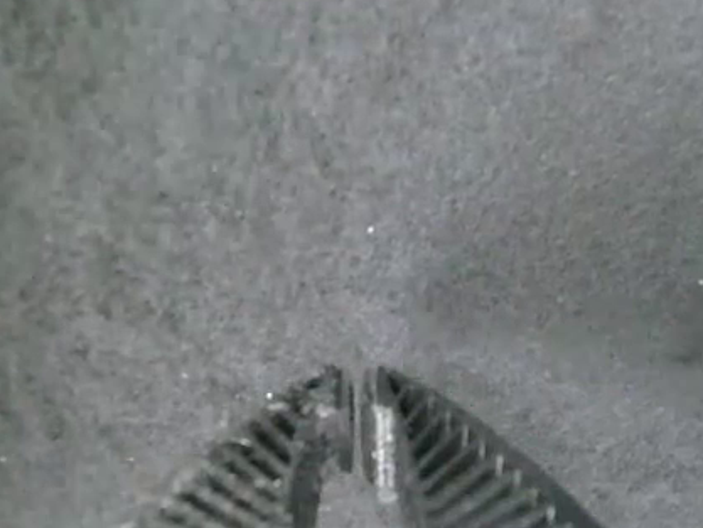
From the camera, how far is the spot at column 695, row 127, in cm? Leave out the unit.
11.6
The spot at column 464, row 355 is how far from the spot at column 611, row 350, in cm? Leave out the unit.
2.6
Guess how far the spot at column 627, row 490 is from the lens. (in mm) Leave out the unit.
146
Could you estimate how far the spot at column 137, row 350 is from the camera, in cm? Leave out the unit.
14.3
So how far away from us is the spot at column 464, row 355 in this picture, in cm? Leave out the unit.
13.7
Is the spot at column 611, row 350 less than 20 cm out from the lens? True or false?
True.
